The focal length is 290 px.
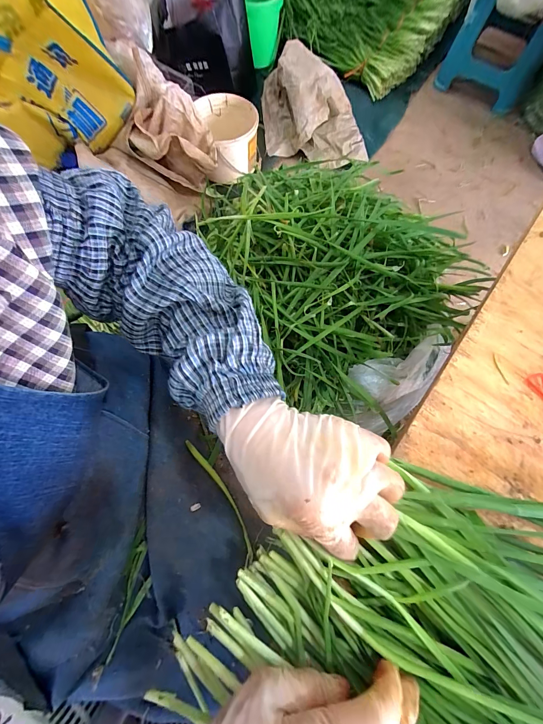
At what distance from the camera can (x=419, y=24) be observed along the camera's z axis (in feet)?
3.072

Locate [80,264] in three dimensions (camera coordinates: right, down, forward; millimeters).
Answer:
(-140, -72, 210)

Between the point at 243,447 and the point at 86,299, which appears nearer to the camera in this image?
the point at 243,447

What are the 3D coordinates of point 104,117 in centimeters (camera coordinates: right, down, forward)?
(-40.4, -59.1, 69.2)

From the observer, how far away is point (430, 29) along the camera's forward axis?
93.7cm

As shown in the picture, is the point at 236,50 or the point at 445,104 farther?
the point at 445,104

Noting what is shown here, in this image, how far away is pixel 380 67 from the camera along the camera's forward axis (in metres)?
0.941

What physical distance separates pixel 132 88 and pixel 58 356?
2.818 ft

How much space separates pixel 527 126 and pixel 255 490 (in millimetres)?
1509

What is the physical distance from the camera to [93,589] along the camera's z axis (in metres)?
0.294

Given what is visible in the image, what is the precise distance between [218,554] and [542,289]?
0.439 metres

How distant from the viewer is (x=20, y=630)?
28.1 cm

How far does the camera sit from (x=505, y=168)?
0.967 metres

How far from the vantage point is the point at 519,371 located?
0.282m

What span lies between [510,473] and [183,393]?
0.964 feet

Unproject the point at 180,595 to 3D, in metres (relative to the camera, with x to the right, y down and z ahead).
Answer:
(-0.105, 0.269, 0.331)

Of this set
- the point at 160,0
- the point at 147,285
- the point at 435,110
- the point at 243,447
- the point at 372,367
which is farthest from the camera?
the point at 435,110

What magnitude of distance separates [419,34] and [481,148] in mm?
417

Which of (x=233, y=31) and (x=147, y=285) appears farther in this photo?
(x=233, y=31)

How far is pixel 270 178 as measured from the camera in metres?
0.472

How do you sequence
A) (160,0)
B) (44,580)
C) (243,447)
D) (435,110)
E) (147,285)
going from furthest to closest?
(435,110)
(160,0)
(44,580)
(147,285)
(243,447)

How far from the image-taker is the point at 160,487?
1.010ft

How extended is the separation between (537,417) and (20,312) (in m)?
0.419
